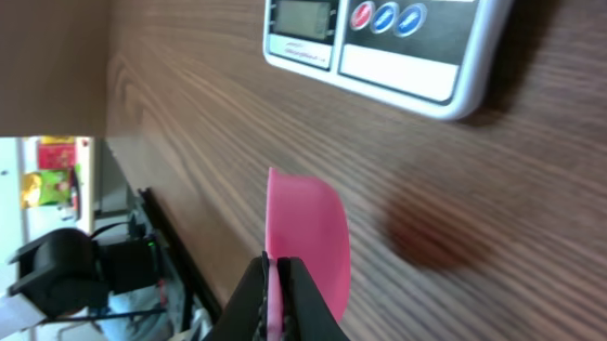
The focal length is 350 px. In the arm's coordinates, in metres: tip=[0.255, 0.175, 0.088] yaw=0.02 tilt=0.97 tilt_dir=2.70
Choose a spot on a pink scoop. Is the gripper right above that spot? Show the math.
Pink scoop: at (307, 233)
Where the gripper would land: (461, 217)
Gap right in the image: about -0.024 m
Gap up in the image: about -0.001 m
Image right, in the arm's axes = (cos(yaw), sin(yaw)) = (cos(0.02), sin(0.02)) = (1.000, 0.020)
Image up, in the arm's axes = (-sin(yaw), cos(yaw)) = (-0.020, 1.000)
Move = gap right * image right + gap up * image up = -0.024 * (1.000, 0.020) + (-0.001) * (-0.020, 1.000) = (-0.024, -0.001) m
Goal = tip + move = (0.255, 0.175) + (-0.024, -0.001) = (0.231, 0.174) m
Length of the move = sqrt((-0.024)^2 + (-0.001)^2) = 0.024 m
Lined up (within 0.02 m)? 0.024 >= 0.02, so no
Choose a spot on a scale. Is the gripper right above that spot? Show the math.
Scale: at (386, 17)
Where the gripper would land: (461, 217)
Gap right in the image: about -0.027 m
Gap up in the image: about 0.091 m
Image right, in the arm's axes = (cos(yaw), sin(yaw)) = (cos(0.02), sin(0.02)) = (1.000, 0.020)
Image up, in the arm's axes = (-sin(yaw), cos(yaw)) = (-0.020, 1.000)
Move = gap right * image right + gap up * image up = -0.027 * (1.000, 0.020) + 0.091 * (-0.020, 1.000) = (-0.029, 0.090) m
Goal = tip + move = (0.255, 0.175) + (-0.029, 0.090) = (0.226, 0.265) m
Length of the move = sqrt((-0.029)^2 + 0.090^2) = 0.095 m
Lined up (within 0.02 m)? 0.095 >= 0.02, so no
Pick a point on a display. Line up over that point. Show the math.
Display: at (301, 17)
Where the gripper would land: (461, 217)
Gap right in the image: about -0.089 m
Gap up in the image: about 0.106 m
Image right, in the arm's axes = (cos(yaw), sin(yaw)) = (cos(0.02), sin(0.02)) = (1.000, 0.020)
Image up, in the arm's axes = (-sin(yaw), cos(yaw)) = (-0.020, 1.000)
Move = gap right * image right + gap up * image up = -0.089 * (1.000, 0.020) + 0.106 * (-0.020, 1.000) = (-0.091, 0.104) m
Goal = tip + move = (0.255, 0.175) + (-0.091, 0.104) = (0.164, 0.279) m
Length of the move = sqrt((-0.091)^2 + 0.104^2) = 0.138 m
Lined up to begin with (within 0.02 m)? 0.138 >= 0.02, so no
